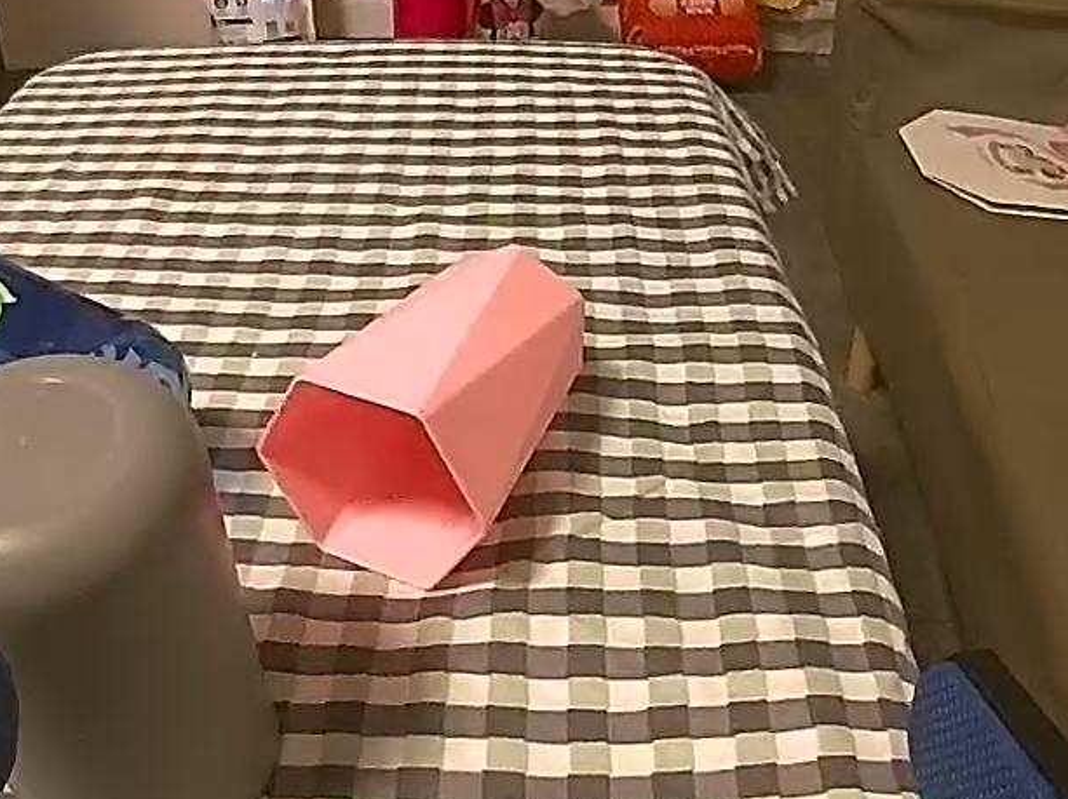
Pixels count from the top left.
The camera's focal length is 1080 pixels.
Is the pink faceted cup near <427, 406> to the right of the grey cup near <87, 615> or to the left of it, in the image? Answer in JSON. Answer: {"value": "right"}
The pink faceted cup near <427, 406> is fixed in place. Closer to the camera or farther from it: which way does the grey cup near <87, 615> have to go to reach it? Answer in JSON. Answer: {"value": "farther"}
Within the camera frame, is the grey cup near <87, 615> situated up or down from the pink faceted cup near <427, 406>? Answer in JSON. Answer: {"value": "down"}
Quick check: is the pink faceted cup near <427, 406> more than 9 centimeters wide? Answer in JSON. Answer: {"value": false}
